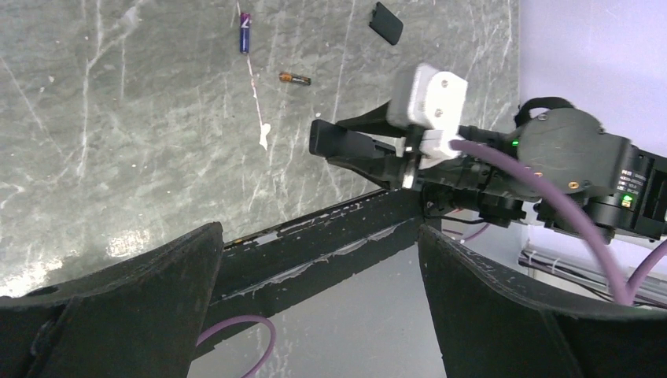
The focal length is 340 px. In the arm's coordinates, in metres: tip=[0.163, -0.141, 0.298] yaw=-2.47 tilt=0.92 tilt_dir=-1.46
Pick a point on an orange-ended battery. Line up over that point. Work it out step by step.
Orange-ended battery: pixel (288, 78)
Going straight down, the gripper lands at: (182, 175)
Error right in the image ~ 0.128 m
Error up in the image ~ 0.118 m
Image right, in the arm's axes = (cos(yaw), sin(yaw)) = (cos(-2.47), sin(-2.47)) = (-0.783, -0.622)
Image up, in the arm's axes = (-sin(yaw), cos(yaw)) = (0.622, -0.783)
Move = error right * image right + error up * image up = 0.128 * (-0.783, -0.622) + 0.118 * (0.622, -0.783) = (-0.027, -0.172) m
Target = tip + move = (0.163, -0.141) + (-0.027, -0.172) = (0.136, -0.313) m
Distance to move = sqrt((-0.027)**2 + (-0.172)**2) = 0.174 m
Lined up before the move (within 0.02 m)? 0.174 >= 0.02, so no
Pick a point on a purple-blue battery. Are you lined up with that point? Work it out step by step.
Purple-blue battery: pixel (244, 41)
Going straight down, the gripper lands at: (182, 175)
Error right in the image ~ 0.072 m
Error up in the image ~ 0.153 m
Image right, in the arm's axes = (cos(yaw), sin(yaw)) = (cos(-2.47), sin(-2.47)) = (-0.783, -0.622)
Image up, in the arm's axes = (-sin(yaw), cos(yaw)) = (0.622, -0.783)
Move = error right * image right + error up * image up = 0.072 * (-0.783, -0.622) + 0.153 * (0.622, -0.783) = (0.039, -0.165) m
Target = tip + move = (0.163, -0.141) + (0.039, -0.165) = (0.202, -0.306) m
Distance to move = sqrt(0.039**2 + (-0.165)**2) = 0.170 m
Lined up (within 0.02 m)? 0.170 >= 0.02, so no
